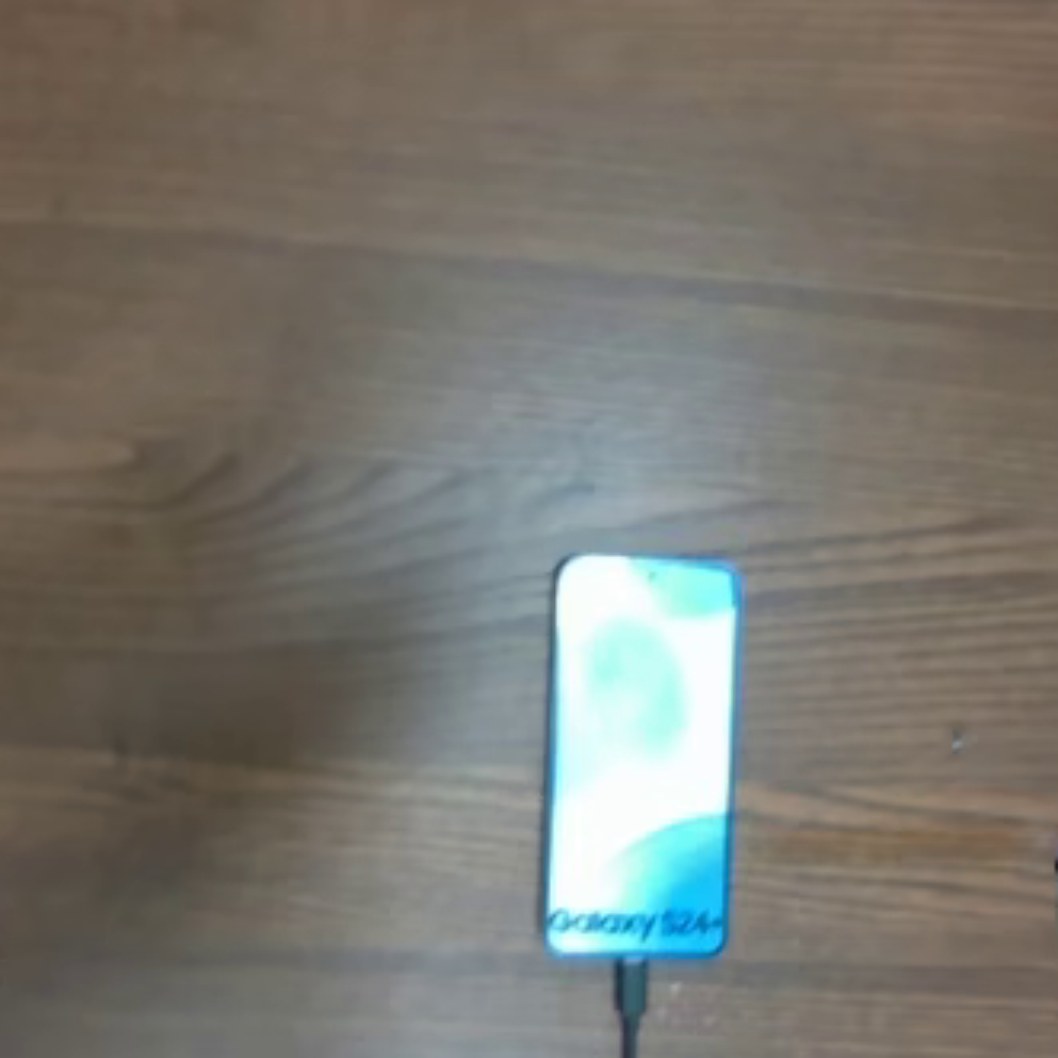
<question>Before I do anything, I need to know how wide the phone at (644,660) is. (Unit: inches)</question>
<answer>About 2.9 in.</answer>
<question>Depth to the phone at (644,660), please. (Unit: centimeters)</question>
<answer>That's 42.2 cm.</answer>
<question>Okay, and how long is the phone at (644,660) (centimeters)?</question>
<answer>around 15.8 cm</answer>
